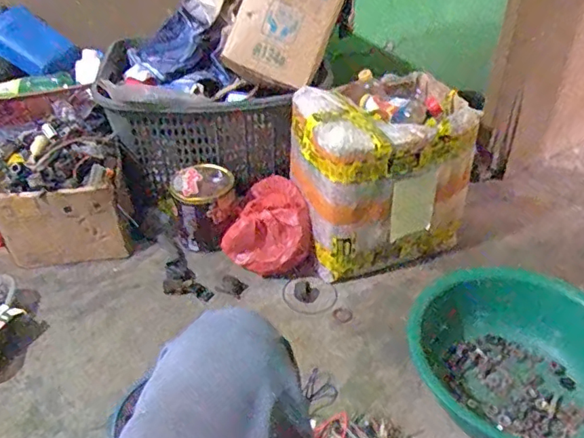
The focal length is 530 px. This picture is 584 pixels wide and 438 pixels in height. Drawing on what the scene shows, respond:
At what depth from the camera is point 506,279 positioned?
1.012m

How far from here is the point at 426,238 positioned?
114.7 cm

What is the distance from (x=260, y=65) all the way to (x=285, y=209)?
0.300 metres

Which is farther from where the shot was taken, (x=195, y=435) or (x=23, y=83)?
(x=23, y=83)

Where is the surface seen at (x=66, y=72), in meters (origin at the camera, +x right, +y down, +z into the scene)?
(-0.543, -0.355, 1.248)

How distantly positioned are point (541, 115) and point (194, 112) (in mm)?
876

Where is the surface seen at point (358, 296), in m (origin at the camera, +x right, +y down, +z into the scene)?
(0.137, 0.161, 1.115)

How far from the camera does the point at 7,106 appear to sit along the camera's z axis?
3.870ft

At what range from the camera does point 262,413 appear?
0.384 m

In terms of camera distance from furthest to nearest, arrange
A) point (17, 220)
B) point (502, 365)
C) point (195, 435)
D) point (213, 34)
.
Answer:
point (213, 34)
point (17, 220)
point (502, 365)
point (195, 435)

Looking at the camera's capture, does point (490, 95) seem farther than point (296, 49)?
Yes

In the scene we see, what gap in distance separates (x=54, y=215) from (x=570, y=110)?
130.5 cm

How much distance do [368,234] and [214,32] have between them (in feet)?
2.044

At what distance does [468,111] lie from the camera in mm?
1026

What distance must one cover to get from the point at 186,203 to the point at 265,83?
31.2 centimetres

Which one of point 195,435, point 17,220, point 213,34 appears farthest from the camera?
point 213,34

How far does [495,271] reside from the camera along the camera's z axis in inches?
40.03

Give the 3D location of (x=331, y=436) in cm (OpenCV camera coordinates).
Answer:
(6.1, 34.2, 84.2)

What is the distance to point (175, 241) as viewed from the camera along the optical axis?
1.178 m

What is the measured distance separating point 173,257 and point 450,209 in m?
0.598

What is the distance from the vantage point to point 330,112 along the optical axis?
105.1cm

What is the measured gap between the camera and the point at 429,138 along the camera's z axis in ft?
3.275

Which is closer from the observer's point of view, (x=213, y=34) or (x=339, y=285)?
(x=339, y=285)
